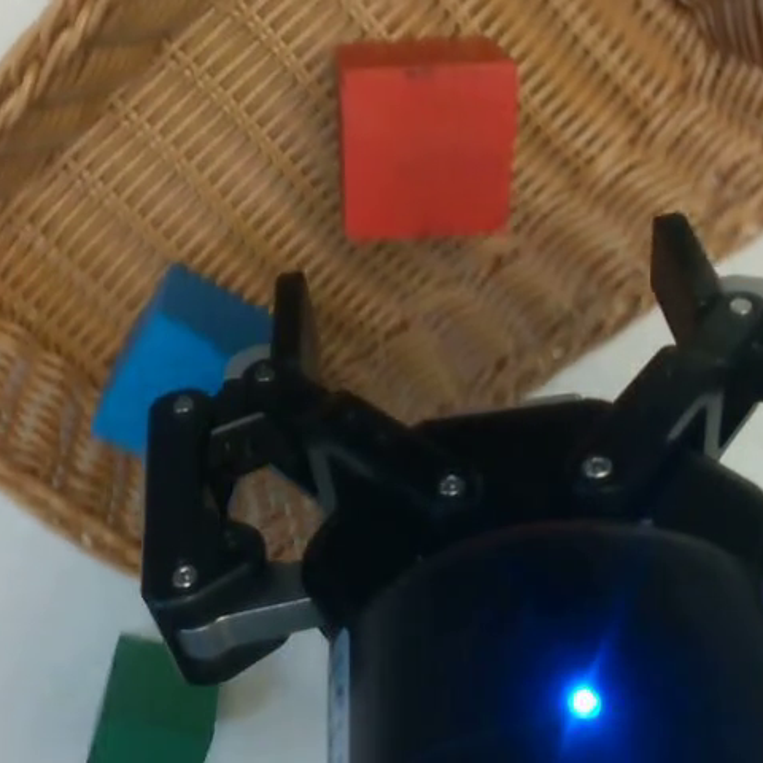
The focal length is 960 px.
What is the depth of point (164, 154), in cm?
32.8
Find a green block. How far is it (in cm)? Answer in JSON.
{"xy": [150, 704], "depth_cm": 41.7}
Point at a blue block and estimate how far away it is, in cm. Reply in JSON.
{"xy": [162, 379], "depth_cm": 30.7}
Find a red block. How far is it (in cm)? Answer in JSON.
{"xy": [426, 139], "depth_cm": 27.0}
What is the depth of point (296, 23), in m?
0.310
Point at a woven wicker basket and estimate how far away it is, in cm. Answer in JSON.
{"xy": [2, 304], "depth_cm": 35.2}
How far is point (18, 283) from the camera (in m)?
0.349
